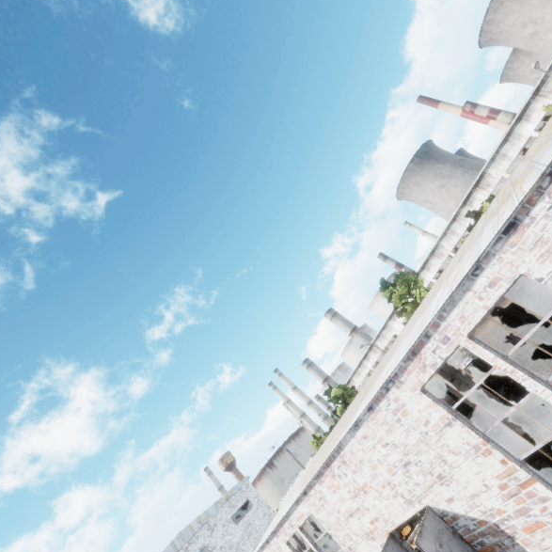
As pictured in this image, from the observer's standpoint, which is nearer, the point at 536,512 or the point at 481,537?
the point at 536,512

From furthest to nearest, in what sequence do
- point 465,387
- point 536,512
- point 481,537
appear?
point 465,387 → point 481,537 → point 536,512

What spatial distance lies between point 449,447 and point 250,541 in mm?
37614

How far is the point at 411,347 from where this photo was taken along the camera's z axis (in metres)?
7.16

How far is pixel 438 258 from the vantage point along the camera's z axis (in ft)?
124

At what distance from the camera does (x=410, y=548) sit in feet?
30.9

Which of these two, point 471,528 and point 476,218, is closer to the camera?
point 471,528

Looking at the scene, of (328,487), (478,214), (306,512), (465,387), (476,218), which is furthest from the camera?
(478,214)

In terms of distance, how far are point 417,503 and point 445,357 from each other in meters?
4.89

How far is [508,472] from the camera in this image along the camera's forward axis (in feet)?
22.0

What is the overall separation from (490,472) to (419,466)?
1.75 metres

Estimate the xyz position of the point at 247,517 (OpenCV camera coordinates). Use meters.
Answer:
(-3.28, 28.82, 35.55)

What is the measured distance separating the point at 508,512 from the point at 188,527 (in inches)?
1482

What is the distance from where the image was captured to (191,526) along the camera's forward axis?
3333cm

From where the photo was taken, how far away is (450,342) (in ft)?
22.3

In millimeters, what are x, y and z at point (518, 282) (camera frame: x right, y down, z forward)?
(21056, 591, 25767)

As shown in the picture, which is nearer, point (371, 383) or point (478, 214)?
point (371, 383)

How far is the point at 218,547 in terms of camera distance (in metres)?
32.7

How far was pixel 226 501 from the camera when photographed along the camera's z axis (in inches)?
1423

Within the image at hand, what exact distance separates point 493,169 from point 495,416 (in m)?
32.0

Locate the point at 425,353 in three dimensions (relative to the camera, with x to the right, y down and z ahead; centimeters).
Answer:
(365, 188, 725)

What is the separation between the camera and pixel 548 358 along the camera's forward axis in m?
13.0

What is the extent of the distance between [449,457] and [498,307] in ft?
39.6
